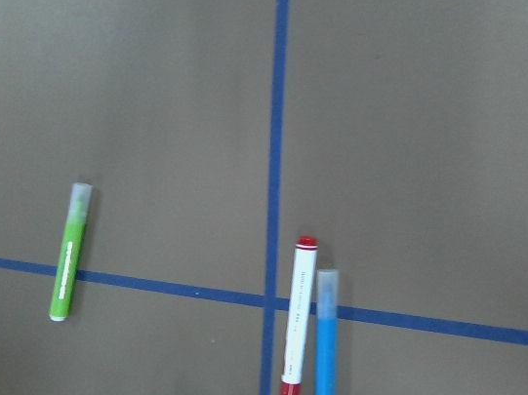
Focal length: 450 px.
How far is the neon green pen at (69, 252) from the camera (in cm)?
43.0
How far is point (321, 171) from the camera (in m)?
0.341
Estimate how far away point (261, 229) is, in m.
0.361
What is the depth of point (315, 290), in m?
0.347
